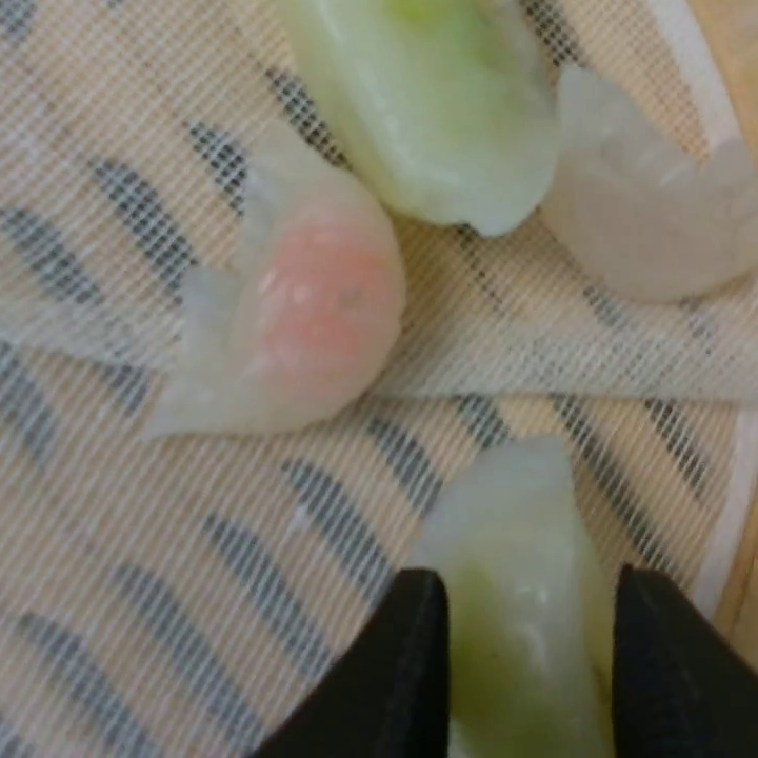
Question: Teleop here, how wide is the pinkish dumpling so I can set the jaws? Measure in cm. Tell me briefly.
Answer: Around 3.0 centimetres, I'd say.

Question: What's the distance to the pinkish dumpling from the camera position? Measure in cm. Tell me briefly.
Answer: 13.2 centimetres from the camera.

